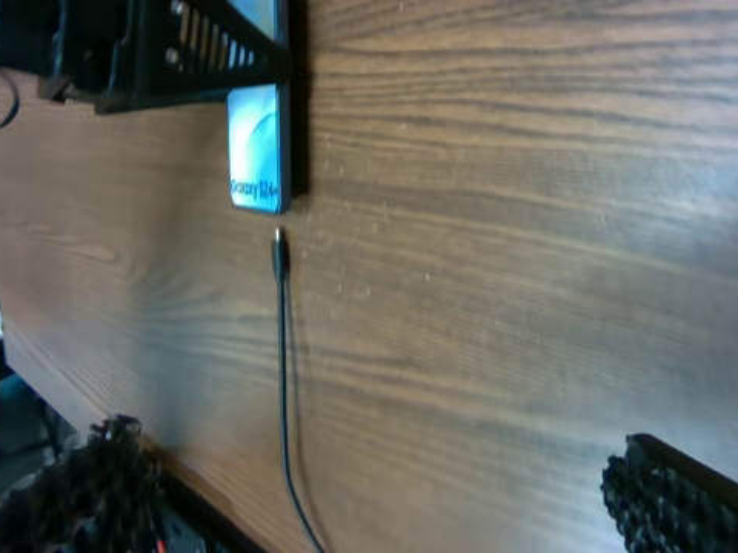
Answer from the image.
<question>Tell me whether the point at (x=391, y=398) is closer to the camera than the point at (x=635, y=400). Yes or no?</question>
<answer>No.</answer>
<question>Please report the distance between the lens and the point at (x=728, y=192).</question>
<answer>Around 16.3 centimetres.</answer>
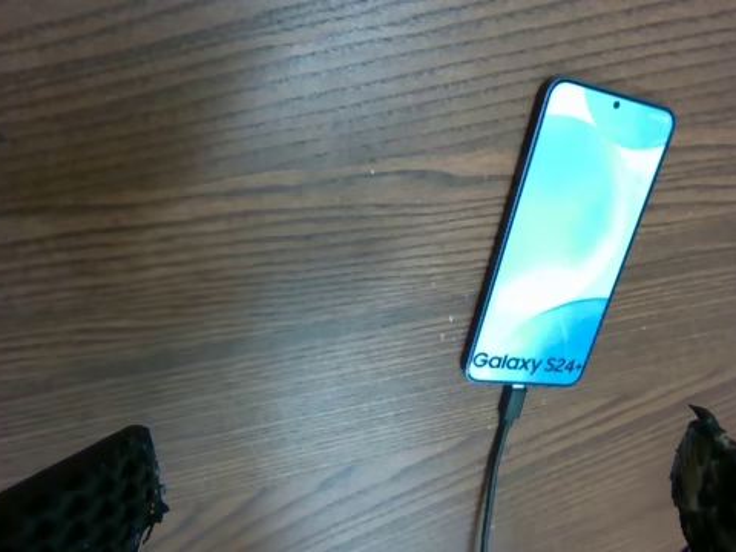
<question>Tell me whether the point at (x=471, y=333) is closer to the camera than the point at (x=546, y=135). Yes or no?</question>
<answer>No.</answer>
<question>Please report the distance between the lens and the point at (x=92, y=321).</question>
<answer>Around 21.9 centimetres.</answer>
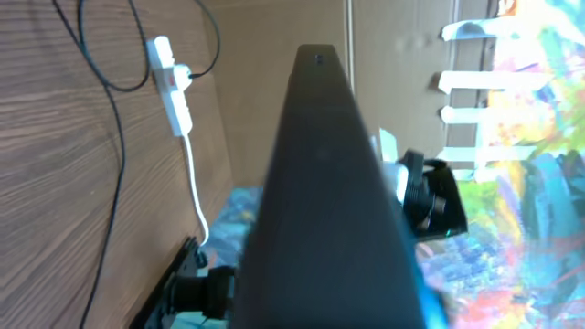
<question>Tell me whether the point at (x=191, y=93) is closer to the camera than the point at (x=371, y=103). Yes or no?</question>
<answer>Yes.</answer>
<question>Please report the distance between the lens and the point at (x=364, y=36).</question>
<answer>Around 88.3 centimetres.</answer>
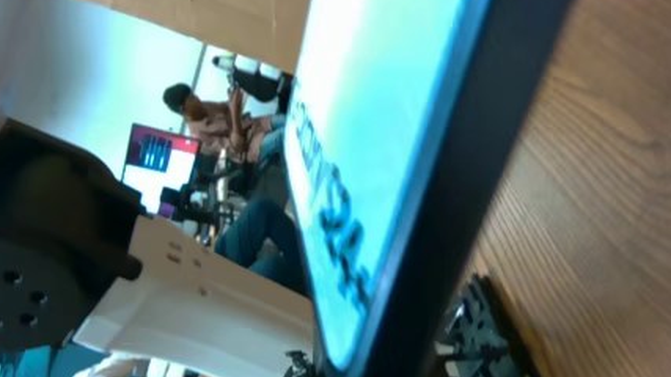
<question>Tell me whether the point at (x=546, y=346) is closer to the camera than the point at (x=76, y=214). Yes or no?</question>
<answer>No.</answer>
<question>Please report the distance between the lens and the point at (x=640, y=71).</question>
<answer>Around 41.4 centimetres.</answer>
